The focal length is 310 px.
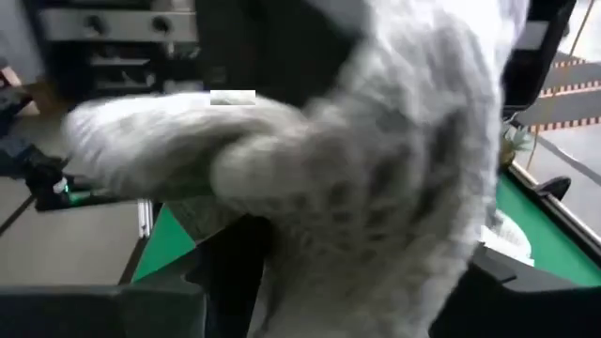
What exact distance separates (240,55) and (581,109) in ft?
10.821

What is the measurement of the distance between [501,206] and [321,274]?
1.984 ft

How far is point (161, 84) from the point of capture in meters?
0.131

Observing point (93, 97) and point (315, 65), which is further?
point (93, 97)

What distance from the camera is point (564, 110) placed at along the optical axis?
2.464m

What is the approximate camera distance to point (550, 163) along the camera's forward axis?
195.5 cm

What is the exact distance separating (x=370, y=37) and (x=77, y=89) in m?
0.126

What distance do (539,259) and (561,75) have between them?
136.94 inches

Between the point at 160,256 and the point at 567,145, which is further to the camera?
the point at 567,145

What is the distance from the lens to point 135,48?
12.2 cm

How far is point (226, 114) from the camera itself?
0.068m

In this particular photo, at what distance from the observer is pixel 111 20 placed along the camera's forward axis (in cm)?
11.5

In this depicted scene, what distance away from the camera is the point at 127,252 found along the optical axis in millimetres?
565

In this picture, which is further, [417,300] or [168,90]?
[168,90]

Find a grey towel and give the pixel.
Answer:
[376, 178]

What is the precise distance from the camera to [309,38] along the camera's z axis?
0.066m

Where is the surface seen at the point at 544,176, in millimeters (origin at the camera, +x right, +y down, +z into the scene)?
(1475, 38, 1862)

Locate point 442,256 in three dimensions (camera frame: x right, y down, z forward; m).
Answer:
(0.030, 0.019, 0.066)
